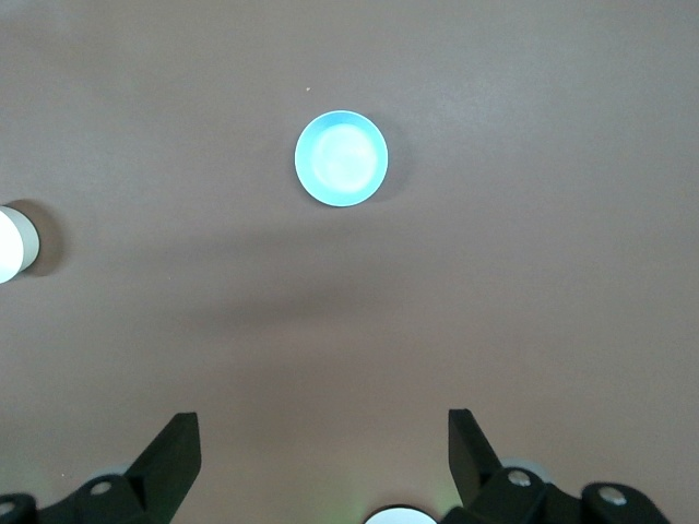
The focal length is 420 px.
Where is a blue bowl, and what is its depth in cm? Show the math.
Pixel: (341, 159)
Endpoints: (341, 110), (341, 206)
Span in pixels = 206 − 110 = 96 px
True span ≈ 12.3 cm
Depth = focal length × true span ÷ span in pixels = 420 × 12.3 ÷ 96 = 53.8 cm
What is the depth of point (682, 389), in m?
0.612
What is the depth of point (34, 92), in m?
0.590
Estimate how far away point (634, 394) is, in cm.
61.9
